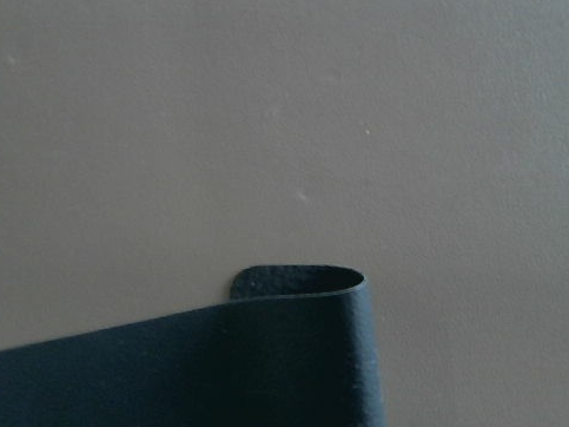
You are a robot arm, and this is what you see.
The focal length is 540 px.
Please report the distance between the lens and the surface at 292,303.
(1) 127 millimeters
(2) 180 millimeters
(2)
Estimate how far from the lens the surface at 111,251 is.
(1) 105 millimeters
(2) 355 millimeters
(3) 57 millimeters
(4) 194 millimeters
(4)
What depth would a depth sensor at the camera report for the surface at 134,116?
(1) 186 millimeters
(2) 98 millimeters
(1)
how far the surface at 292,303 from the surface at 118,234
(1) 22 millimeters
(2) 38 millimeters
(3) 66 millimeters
(3)
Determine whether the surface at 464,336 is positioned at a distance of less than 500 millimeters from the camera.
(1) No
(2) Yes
(2)
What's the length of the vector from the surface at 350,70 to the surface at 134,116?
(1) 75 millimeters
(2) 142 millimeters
(1)
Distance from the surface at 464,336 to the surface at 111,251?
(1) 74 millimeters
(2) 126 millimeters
(2)
